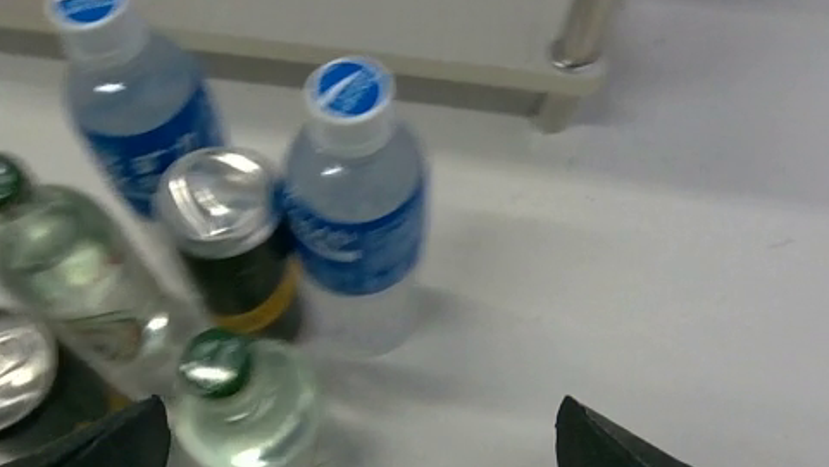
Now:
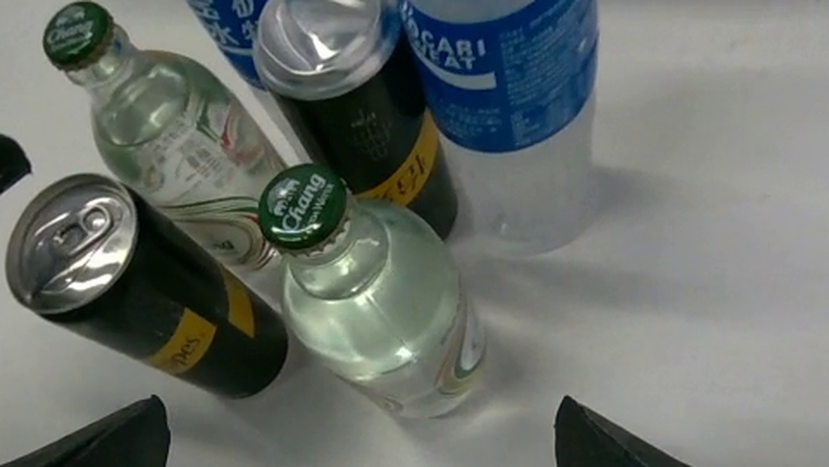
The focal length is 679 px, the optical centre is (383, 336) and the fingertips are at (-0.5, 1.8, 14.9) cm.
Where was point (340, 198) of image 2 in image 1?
[250, 355]
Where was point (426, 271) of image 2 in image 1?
[301, 394]
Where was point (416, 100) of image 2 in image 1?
[283, 248]
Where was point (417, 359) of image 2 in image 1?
[289, 461]
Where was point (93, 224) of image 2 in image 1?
[9, 354]
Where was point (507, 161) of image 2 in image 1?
[356, 300]
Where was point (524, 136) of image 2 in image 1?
[373, 287]
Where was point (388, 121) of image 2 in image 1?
[265, 269]
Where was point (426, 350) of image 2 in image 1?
[295, 454]
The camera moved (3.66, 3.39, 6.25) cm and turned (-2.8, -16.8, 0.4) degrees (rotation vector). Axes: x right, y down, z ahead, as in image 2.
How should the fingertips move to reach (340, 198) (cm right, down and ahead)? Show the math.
In image 1: (250, 355)
Lens distortion: small
Corrected for the turn = (250, 355) rotated by (2.8, 16.8, -0.4) degrees = (451, 322)
Shift in y = 322 − 198 = 124 px
Pixels from centre = 322 − 336 = -14 px
Depth = (focal length × move down − pixels from centre × move ahead) / shift = (679 × 3.39 − (-14) × 6.25) / 124 = (2301.81 − (-87.5)) / 124 = 2389.31 / 124 = 19.3 cm
Right of the camera = (x − centre x) × depth / focal length = (340 − 383) × 19.3 / 679 = -1.2 cm
Down from the camera = (y − centre y) × depth / focal length = (198 − 336) × 19.3 / 679 = -3.9 cm
Offset = (right, down, depth) − fingertips = (-1.2, -3.9, 19.3) − (-0.5, 1.8, 14.9) = (-0.7, -5.7, 4.4) cm
Between the fingers? no
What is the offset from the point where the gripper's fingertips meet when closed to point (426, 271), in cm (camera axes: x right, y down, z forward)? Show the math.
In image 1: (301, 394)
Lens distortion: small
Corrected for the turn = (301, 394) rotated by (2.8, 16.8, -0.4) degrees = (502, 361)
Shift in y = 361 − 271 = 90 px
Pixels from centre = 361 − 336 = 25 px
Depth = (focal length × move down − pixels from centre × move ahead) / shift = (679 × 3.39 − 25 × 6.25) / 90 = (2301.81 − 156.25) / 90 = 2145.56 / 90 = 23.8 cm
Right of the camera = (x − centre x) × depth / focal length = (426 − 383) × 23.8 / 679 = 1.5 cm
Down from the camera = (y − centre y) × depth / focal length = (271 − 336) × 23.8 / 679 = -2.3 cm
Offset = (right, down, depth) − fingertips = (1.5, -2.3, 23.8) − (-0.5, 1.8, 14.9) = (2.0, -4.1, 8.9) cm
Between the fingers? no
